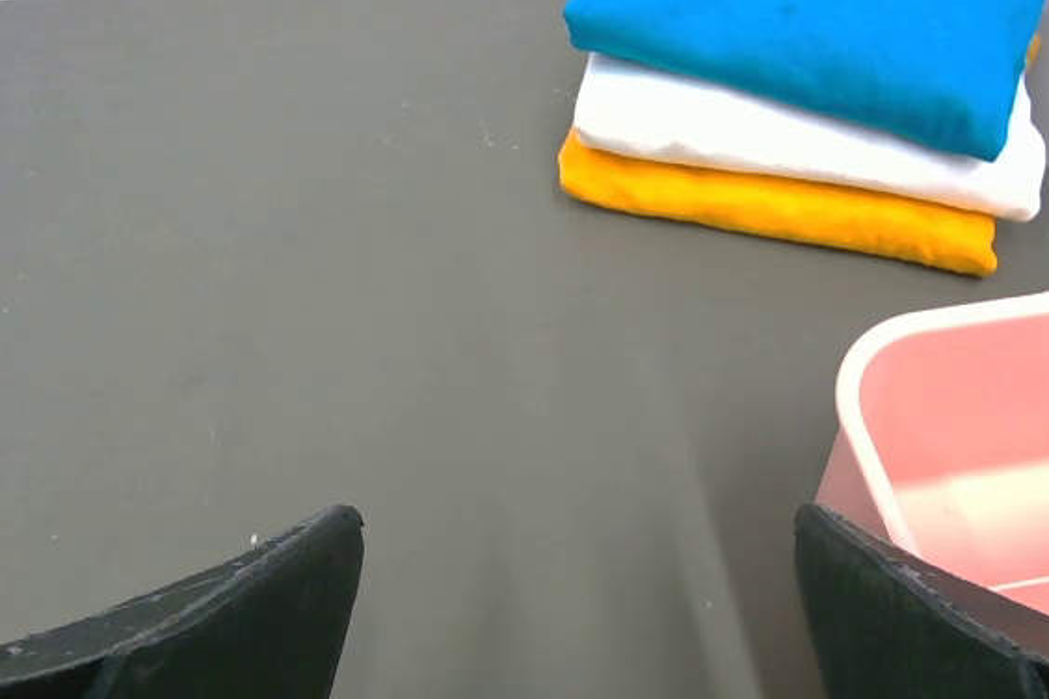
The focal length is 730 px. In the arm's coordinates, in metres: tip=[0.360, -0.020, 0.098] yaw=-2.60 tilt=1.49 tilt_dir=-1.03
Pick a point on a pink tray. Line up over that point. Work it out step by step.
Pink tray: pixel (1014, 439)
Where the gripper would land: (589, 653)
Offset right in the image: about 0.136 m
Offset up in the image: about 0.058 m
Image right, in the arm's axes = (cos(yaw), sin(yaw)) = (cos(-2.60), sin(-2.60)) = (-0.857, -0.516)
Image up, in the arm's axes = (-sin(yaw), cos(yaw)) = (0.516, -0.857)
Move = offset right * image right + offset up * image up = 0.136 * (-0.857, -0.516) + 0.058 * (0.516, -0.857) = (-0.087, -0.120) m
Target = tip + move = (0.360, -0.020) + (-0.087, -0.120) = (0.273, -0.140) m
Length of the move = sqrt((-0.087)^2 + (-0.120)^2) = 0.148 m
Lined up already (within 0.02 m)? 0.148 >= 0.02, so no
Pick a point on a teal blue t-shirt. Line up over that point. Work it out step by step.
Teal blue t-shirt: pixel (912, 54)
Where the gripper would land: (589, 653)
Offset right in the image: about 0.112 m
Offset up in the image: about 0.174 m
Image right, in the arm's axes = (cos(yaw), sin(yaw)) = (cos(-2.60), sin(-2.60)) = (-0.857, -0.516)
Image up, in the arm's axes = (-sin(yaw), cos(yaw)) = (0.516, -0.857)
Move = offset right * image right + offset up * image up = 0.112 * (-0.857, -0.516) + 0.174 * (0.516, -0.857) = (-0.006, -0.207) m
Target = tip + move = (0.360, -0.020) + (-0.006, -0.207) = (0.354, -0.227) m
Length of the move = sqrt((-0.006)^2 + (-0.207)^2) = 0.207 m
Lined up already (within 0.02 m)? 0.207 >= 0.02, so no
